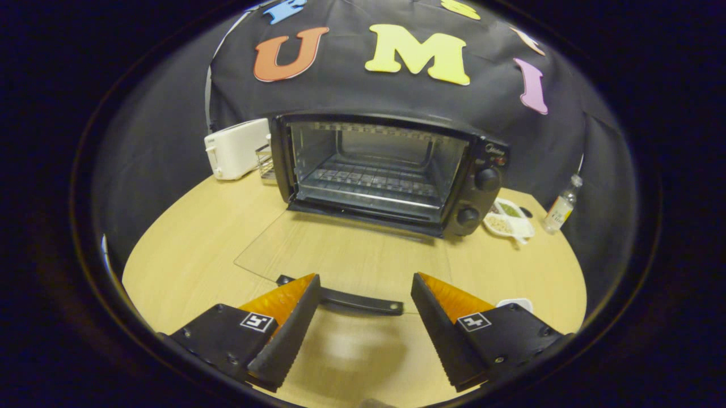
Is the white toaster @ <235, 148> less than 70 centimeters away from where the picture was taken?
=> Yes.
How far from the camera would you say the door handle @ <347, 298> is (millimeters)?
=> That's 162 millimeters.
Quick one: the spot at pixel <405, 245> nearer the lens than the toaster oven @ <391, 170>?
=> Yes.
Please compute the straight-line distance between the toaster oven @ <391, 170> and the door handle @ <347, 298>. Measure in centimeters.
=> It comes to 32.0 centimeters.
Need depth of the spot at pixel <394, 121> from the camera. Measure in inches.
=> Roughly 7.5 inches.
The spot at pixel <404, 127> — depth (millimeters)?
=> Depth: 195 millimeters.
